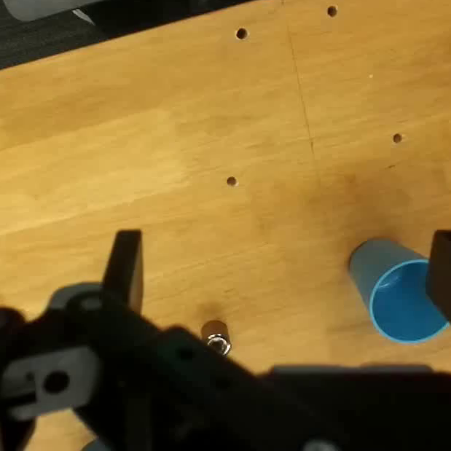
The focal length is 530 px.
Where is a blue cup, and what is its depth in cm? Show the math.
Pixel: (399, 299)
Endpoints: (375, 238), (423, 341)
Apparent size = sqrt((423 - 375)**2 + (341 - 238)**2) = 114 px
Real size ~ 10.0 cm
Distance from the camera = focal length * real size / apparent size = 530 * 10.0 / 114 = 46.5 cm
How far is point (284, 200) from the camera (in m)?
0.510
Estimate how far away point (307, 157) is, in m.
0.500
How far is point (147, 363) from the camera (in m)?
0.089
